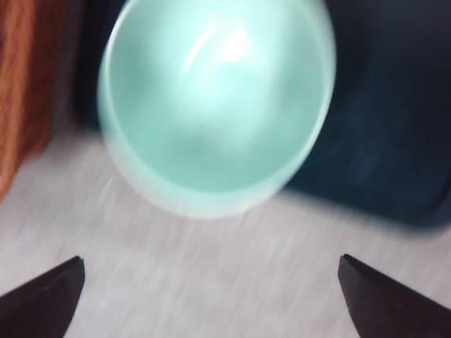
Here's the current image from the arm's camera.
**Question:** The wicker basket seen at x=9, y=38 would fall on which page of a book spread, left or right, if the image is printed mirrored?
**Answer:** right

**Question:** Would turning the camera to the right make the wicker basket seen at x=9, y=38 drift toward the edge of the frame?
**Answer:** yes

